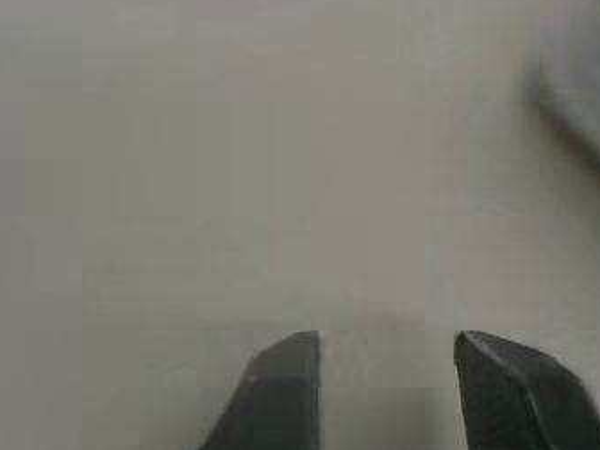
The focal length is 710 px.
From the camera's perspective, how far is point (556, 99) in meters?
0.126

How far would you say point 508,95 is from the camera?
13.0 centimetres

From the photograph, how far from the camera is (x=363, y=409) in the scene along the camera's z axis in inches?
3.76

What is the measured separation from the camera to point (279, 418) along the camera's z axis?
69mm

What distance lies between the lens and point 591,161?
0.416ft

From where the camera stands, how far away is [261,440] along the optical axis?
6.7cm

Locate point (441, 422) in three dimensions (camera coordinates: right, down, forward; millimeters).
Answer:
(20, 28, 97)

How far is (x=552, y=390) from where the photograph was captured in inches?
2.79

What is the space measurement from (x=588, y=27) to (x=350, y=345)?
63 millimetres

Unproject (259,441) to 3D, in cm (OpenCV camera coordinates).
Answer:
(-0.4, 2.1, 6.7)

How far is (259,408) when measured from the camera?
0.233ft

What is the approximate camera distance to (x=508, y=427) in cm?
7.3

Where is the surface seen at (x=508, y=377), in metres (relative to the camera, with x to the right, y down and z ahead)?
(0.023, 0.017, 0.075)
